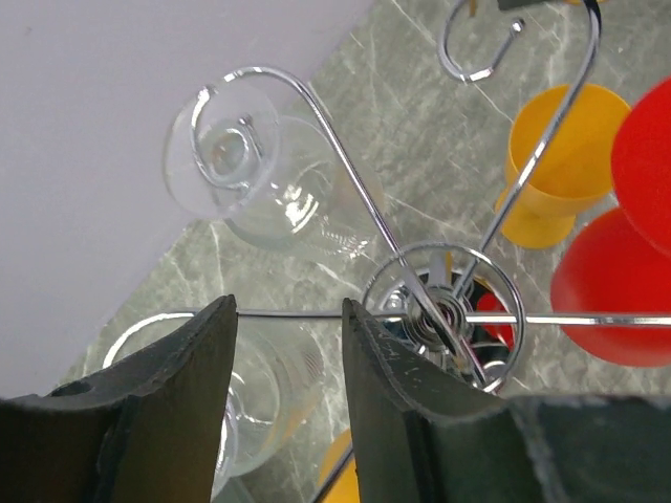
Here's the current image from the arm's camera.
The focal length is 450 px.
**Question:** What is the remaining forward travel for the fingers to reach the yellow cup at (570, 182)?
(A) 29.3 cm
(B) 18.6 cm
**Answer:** (B)

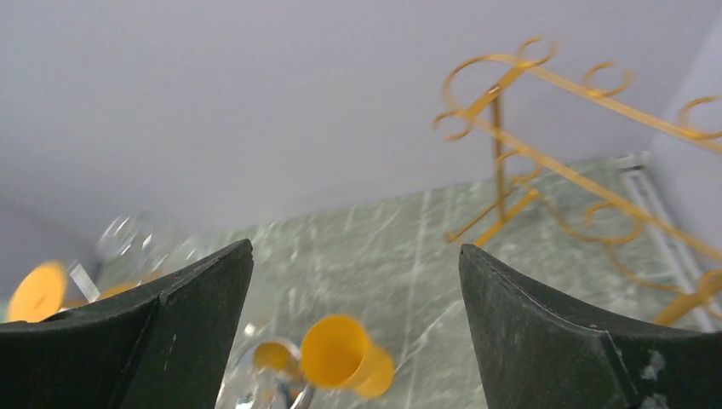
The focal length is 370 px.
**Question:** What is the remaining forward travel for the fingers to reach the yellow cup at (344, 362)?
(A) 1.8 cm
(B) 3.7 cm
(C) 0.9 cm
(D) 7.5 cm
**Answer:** (D)

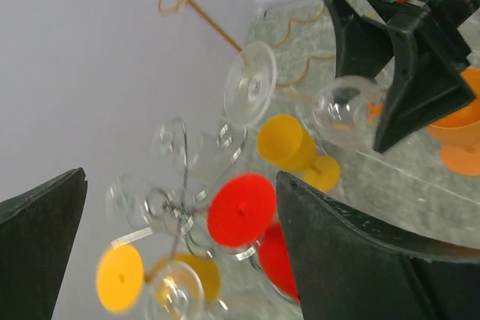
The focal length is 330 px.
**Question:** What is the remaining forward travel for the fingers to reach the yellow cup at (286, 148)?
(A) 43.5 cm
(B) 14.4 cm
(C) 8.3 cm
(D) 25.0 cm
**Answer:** (D)

